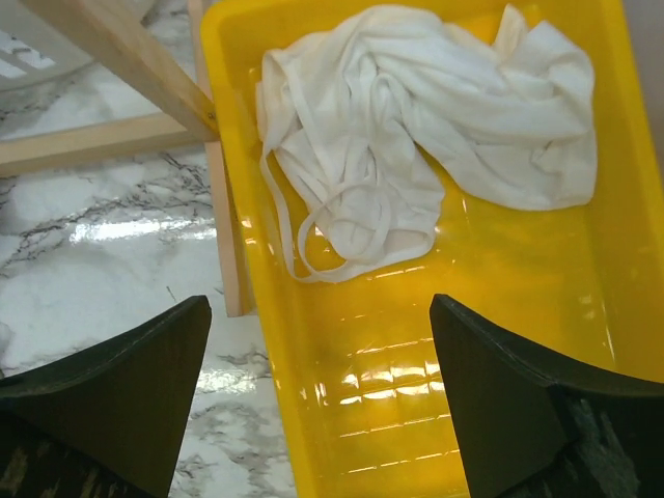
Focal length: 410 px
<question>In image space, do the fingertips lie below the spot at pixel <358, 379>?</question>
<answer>no</answer>
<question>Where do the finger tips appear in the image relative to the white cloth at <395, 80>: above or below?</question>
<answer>below</answer>
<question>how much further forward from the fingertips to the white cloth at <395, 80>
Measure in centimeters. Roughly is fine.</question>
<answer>17 centimeters</answer>
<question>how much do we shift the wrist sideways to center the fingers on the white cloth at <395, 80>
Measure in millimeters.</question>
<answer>right 46 millimeters</answer>
